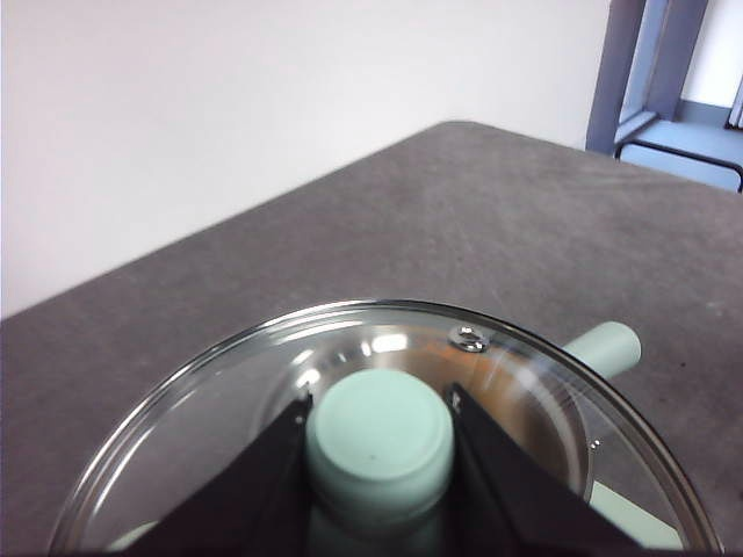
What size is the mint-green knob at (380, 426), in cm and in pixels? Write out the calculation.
Actual span ≈ 3.0 cm
Edge pixels: (380, 369), (380, 526)
Span in the image = 526 - 369 = 157 px
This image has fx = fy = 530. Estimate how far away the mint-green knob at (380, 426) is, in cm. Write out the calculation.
Distance from the camera = focal length · actual span / span in the image = 530 · 3.0 / 157 = 10.1 cm
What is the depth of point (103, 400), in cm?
45.1
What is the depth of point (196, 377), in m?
0.161
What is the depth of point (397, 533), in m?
0.098
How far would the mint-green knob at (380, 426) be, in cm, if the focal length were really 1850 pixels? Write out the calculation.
Distance from the camera = focal length · actual span / span in the image = 1850 · 3.0 / 157 = 35.4 cm
